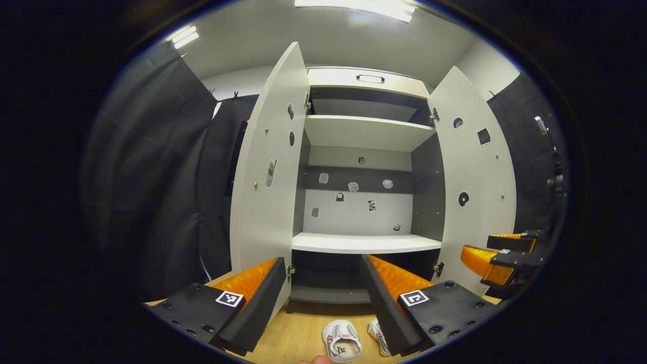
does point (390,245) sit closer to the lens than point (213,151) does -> Yes
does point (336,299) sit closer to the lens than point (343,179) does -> Yes
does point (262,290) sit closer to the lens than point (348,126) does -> Yes
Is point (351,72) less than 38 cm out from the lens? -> No
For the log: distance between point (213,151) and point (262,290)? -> ~108 cm
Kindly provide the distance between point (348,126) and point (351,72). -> ~30 cm
